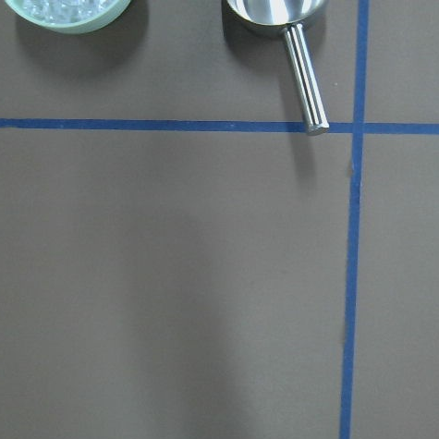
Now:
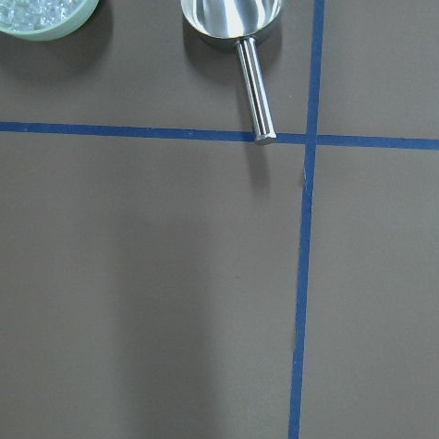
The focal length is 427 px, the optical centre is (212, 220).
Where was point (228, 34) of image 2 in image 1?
[273, 21]
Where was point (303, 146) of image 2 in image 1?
[350, 135]
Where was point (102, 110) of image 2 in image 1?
[140, 104]
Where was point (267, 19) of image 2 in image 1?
[313, 4]
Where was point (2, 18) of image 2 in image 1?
[36, 11]
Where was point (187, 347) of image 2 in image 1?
[235, 343]
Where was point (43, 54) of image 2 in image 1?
[77, 47]
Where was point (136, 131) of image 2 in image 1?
[176, 125]
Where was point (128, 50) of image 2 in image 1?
[165, 40]
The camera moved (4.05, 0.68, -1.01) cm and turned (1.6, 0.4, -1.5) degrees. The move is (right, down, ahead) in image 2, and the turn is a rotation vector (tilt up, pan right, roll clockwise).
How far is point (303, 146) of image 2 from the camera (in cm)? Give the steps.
Same point in image 1: (350, 135)
Lens distortion: small
With the camera's turn undone = (350, 135) rotated by (-1.6, -0.4, 1.5) degrees = (348, 151)
Parallax in x = 348 − 303 = 45 px
Pixels from centre = 348 − 212 = 136 px
Depth = (focal length × move right − pixels from centre × move ahead) / parallax = (427 × 4.05 − 136 × (-1.01)) / 45 = (1729.35 − (-137.36)) / 45 = 1866.71 / 45 = 41.5 cm
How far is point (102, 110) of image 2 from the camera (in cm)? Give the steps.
Same point in image 1: (140, 104)
Lens distortion: small
With the camera's turn undone = (140, 104) rotated by (-1.6, -0.4, 1.5) degrees = (140, 115)
Parallax in x = 140 − 102 = 38 px
Pixels from centre = 140 − 212 = -72 px
Depth = (focal length × move right − pixels from centre × move ahead) / parallax = (427 × 4.05 − (-72) × (-1.01)) / 38 = (1729.35 − 72.72) / 38 = 1656.63 / 38 = 43.6 cm
